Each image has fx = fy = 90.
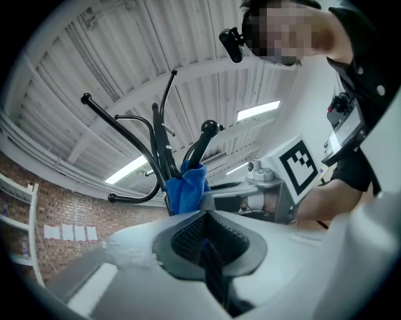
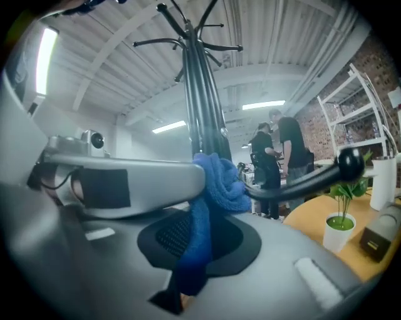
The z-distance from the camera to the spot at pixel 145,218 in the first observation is 9.7 ft.
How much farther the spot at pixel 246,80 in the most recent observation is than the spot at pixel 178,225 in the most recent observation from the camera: 4.7 ft.
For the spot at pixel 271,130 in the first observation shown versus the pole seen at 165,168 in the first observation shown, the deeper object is the spot at pixel 271,130 in the first observation shown.
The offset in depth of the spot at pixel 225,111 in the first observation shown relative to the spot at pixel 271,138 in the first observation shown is -3.9 ft.
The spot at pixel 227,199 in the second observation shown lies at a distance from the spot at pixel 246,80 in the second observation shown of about 7.6 ft.
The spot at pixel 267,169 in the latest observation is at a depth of 4.3 ft.
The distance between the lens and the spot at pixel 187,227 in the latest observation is 0.3 ft.
